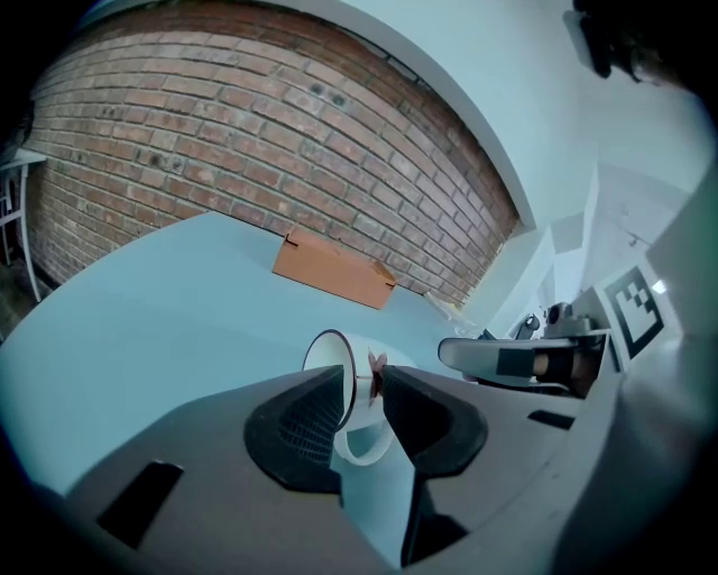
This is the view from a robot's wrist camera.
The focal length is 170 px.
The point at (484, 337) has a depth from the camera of 0.373 meters.
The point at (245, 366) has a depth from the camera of 0.130 meters.
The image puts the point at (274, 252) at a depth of 0.359 meters.
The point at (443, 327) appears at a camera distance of 0.519 meters.
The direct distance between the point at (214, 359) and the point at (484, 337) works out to 0.521 meters.
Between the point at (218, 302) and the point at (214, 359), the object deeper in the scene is the point at (218, 302).
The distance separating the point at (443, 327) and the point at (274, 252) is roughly 0.541 meters.
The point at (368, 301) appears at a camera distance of 0.361 meters.
